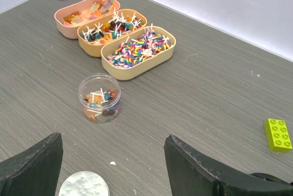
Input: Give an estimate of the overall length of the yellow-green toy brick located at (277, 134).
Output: Approx. 2.7 inches.
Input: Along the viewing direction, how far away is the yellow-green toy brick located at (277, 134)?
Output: Approx. 17.2 inches.
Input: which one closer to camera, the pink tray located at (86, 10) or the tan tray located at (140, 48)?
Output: The tan tray.
